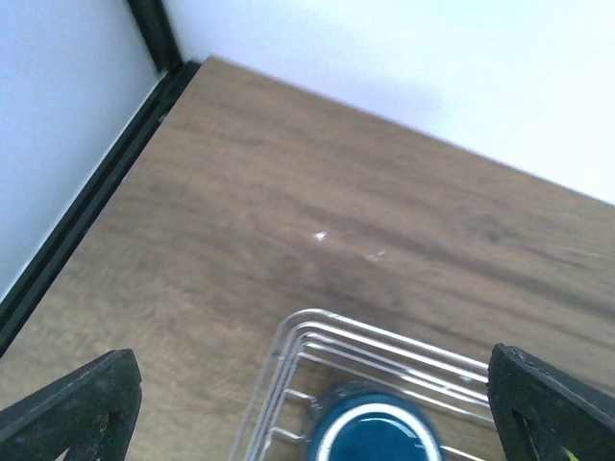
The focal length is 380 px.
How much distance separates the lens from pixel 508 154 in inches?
16.03

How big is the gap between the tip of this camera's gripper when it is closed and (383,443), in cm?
15.4

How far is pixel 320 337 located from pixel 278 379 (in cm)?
5.2

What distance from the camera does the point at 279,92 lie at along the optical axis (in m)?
0.439

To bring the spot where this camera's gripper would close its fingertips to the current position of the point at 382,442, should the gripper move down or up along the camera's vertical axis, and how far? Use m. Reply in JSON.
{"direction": "down", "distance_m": 0.086}

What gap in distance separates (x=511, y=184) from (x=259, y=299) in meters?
0.298

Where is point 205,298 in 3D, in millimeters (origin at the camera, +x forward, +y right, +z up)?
(351, -99, -60)

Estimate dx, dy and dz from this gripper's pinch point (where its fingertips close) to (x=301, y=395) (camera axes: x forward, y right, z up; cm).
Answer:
(22.8, -0.9, -10.4)

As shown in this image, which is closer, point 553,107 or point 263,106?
point 553,107

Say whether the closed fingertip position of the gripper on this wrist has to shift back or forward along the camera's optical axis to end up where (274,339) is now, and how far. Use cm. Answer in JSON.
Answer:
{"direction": "forward", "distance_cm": 24.6}

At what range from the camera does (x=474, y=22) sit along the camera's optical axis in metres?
0.298

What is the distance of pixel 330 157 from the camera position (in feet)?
1.352

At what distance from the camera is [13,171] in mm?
344

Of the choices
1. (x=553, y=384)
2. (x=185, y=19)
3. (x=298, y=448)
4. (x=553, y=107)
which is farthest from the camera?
(x=185, y=19)

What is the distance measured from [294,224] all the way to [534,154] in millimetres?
263

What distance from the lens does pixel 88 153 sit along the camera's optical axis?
0.422m

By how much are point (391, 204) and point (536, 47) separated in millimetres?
181

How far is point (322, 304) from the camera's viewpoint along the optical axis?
354mm

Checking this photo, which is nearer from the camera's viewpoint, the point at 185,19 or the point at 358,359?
the point at 358,359

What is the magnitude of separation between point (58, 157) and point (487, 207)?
452 mm

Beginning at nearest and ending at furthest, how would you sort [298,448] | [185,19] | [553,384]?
[553,384], [298,448], [185,19]

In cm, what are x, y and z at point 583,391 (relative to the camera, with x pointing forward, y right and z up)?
(6.7, 4.9, -2.8)

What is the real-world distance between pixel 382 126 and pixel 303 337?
0.822 ft

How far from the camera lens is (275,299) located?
0.354 meters

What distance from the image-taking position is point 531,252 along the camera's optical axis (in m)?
0.384

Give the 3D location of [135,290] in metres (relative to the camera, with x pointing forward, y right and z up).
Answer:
(0.350, -0.164, -0.053)

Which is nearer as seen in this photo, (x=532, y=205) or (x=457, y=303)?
(x=457, y=303)
